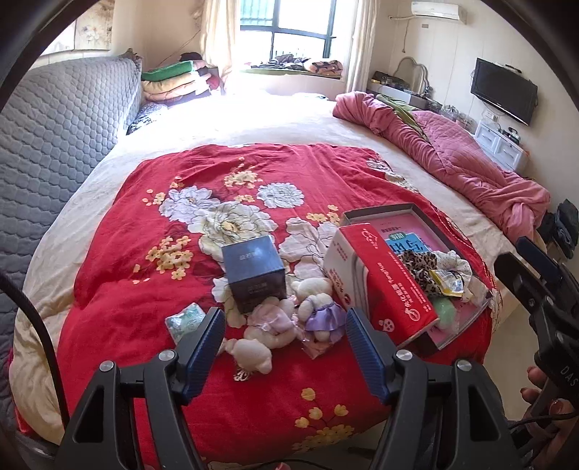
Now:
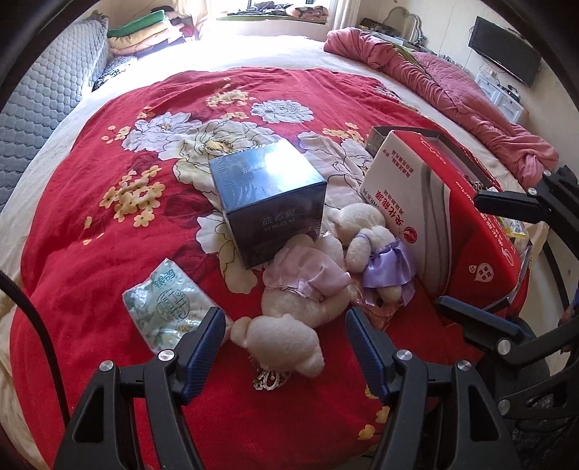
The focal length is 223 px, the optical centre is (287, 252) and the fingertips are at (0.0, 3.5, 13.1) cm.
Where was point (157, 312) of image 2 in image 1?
[186, 330]
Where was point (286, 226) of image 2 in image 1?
[263, 291]
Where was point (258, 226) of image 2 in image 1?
[246, 291]
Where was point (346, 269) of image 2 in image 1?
[296, 319]
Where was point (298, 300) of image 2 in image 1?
[262, 332]
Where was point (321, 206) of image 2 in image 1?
[285, 281]
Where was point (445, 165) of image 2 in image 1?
[376, 249]
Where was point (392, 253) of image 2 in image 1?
[325, 311]
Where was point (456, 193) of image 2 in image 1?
[373, 273]
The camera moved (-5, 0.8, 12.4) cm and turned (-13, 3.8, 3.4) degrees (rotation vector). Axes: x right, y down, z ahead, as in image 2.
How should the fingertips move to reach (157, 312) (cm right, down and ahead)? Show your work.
Same point in image 1: (186, 330)
Lens distortion: too large to triangulate
Estimated depth ≈ 13.1 cm
Right of the camera ≈ -9.0 cm
Down from the camera ≈ 4.1 cm
Offset = (right, down, depth) - fingertips = (-9.0, 4.1, 13.1) - (0.0, 3.5, 13.1) = (-9.0, 0.6, 0.0) cm
Between the fingers? no
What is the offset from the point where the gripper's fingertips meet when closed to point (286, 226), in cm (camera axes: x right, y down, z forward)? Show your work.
Same point in image 1: (263, 291)
Lens distortion: small
Without the rotation = (263, 291) rotated by (13, -3.8, -3.4) degrees = (249, 242)
Disparity in x = 249 - 286 = -37 px
Pixels from centre = 249 - 287 = -38 px
Depth = (focal length * move right - pixels from centre * move ahead) / disparity = (223 * (-5) - (-38) * 12.4) / (-37) = (-1115 - (-471.2)) / (-37) = -643.8 / (-37) = 17.4 cm
Right of the camera = (x - centre x) * depth / focal length = (286 - 287) * 17.4 / 223 = -0.1 cm
Down from the camera = (y - centre y) * depth / focal length = (226 - 252) * 17.4 / 223 = -2.0 cm
Offset = (right, down, depth) - fingertips = (-0.1, -2.0, 17.4) - (0.0, 3.5, 13.1) = (-0.1, -5.5, 4.3) cm
Between the fingers? no
